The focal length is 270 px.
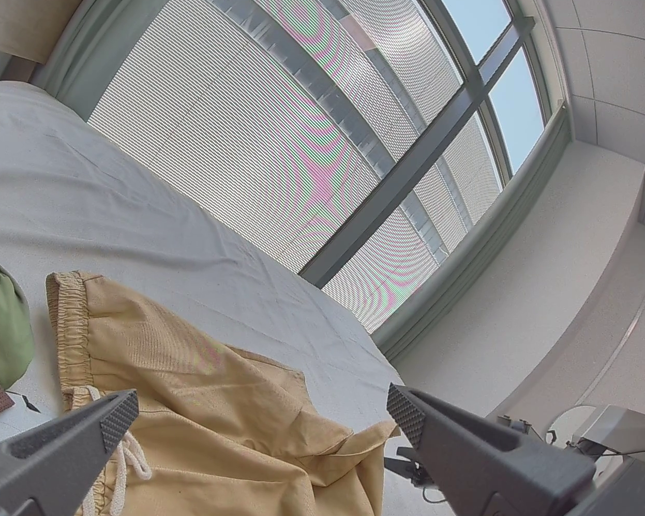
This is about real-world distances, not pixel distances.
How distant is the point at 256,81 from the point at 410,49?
34.97 inches

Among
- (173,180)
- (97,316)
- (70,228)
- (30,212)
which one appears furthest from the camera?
(173,180)

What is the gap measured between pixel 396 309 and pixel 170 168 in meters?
1.62

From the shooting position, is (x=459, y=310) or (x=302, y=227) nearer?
(x=302, y=227)

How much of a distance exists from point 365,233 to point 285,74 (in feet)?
2.91

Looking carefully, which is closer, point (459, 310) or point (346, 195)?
point (346, 195)

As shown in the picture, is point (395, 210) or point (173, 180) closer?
point (173, 180)

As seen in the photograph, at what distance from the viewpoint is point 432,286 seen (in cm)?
180.0

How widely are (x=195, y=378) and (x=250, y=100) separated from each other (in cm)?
110.3

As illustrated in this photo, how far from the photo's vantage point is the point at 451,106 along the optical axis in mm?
1474

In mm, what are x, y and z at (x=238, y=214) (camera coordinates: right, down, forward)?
(-389, -209, 1201)

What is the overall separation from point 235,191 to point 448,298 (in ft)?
5.35

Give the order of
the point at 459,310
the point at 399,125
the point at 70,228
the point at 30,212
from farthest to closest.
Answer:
the point at 459,310
the point at 399,125
the point at 70,228
the point at 30,212

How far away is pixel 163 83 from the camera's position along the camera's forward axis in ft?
2.59

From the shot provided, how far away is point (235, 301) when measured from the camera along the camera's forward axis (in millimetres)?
555

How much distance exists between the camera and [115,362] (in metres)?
0.17

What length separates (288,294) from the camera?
3.057 ft

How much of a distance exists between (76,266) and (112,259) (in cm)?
7.2

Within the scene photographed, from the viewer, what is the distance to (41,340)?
14.7 centimetres

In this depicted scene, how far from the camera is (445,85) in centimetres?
143.9

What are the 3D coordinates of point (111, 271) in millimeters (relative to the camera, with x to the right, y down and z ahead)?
(-288, 19, 295)

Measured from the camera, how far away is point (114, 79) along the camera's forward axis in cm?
68.1

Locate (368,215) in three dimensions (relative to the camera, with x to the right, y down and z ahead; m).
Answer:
(0.256, -0.234, 1.489)
